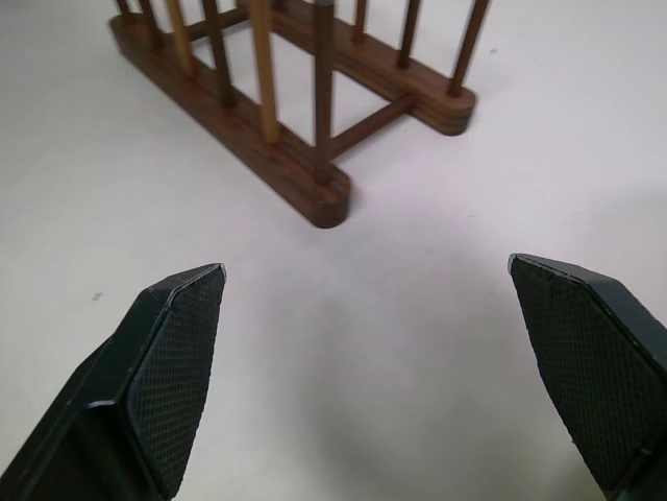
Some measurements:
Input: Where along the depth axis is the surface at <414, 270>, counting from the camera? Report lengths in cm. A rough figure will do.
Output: 18 cm
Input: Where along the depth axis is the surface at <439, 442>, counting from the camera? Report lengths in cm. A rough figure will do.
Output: 14 cm
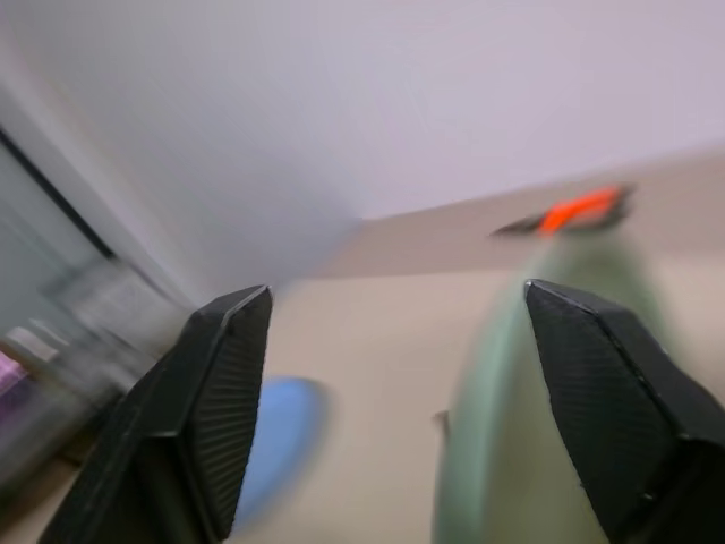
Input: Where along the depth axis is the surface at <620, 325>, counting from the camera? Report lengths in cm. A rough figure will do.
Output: 7 cm
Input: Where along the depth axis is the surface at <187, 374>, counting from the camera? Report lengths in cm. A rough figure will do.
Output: 6 cm
